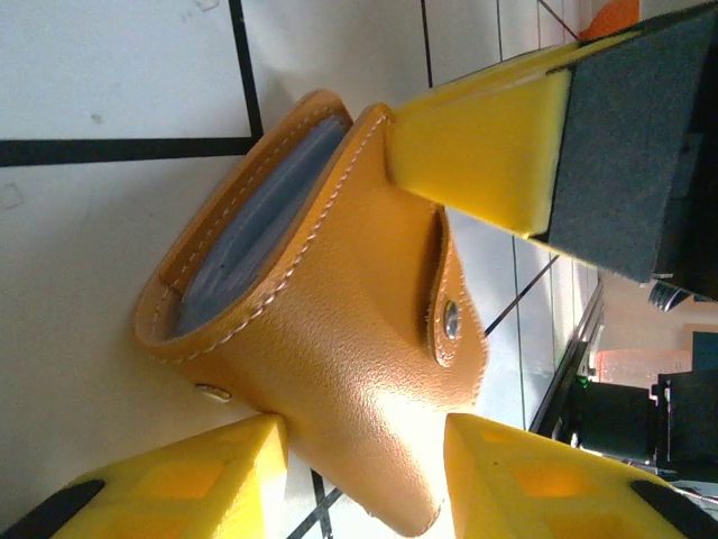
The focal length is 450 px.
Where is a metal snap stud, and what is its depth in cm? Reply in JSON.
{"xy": [452, 309], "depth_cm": 11.8}
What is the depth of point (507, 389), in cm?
27.0
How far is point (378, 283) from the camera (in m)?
0.100
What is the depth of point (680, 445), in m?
0.327
